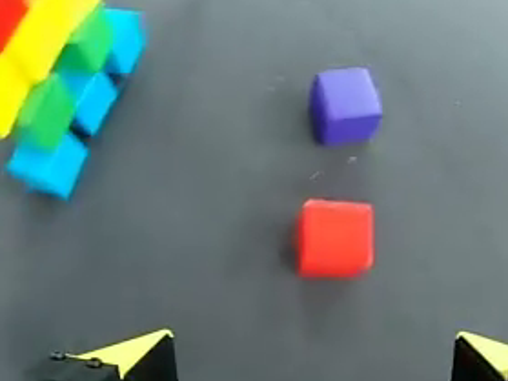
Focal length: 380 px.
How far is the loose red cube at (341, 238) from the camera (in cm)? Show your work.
Actual size ~ 3.5 cm
Opposite edges: (297, 238), (374, 238)
Size in pixels = 374 - 297 = 77 px
Depth = focal length * actual size / size in pixels = 380 * 3.5 / 77 = 17.3 cm
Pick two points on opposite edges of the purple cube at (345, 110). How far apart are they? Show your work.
Actual size ~ 4.2 cm
Opposite edges: (345, 68), (345, 144)
Size in pixels = 144 - 68 = 76 px
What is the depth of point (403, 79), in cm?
24.0
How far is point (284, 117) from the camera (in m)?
0.219
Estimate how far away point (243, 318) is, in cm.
18.2
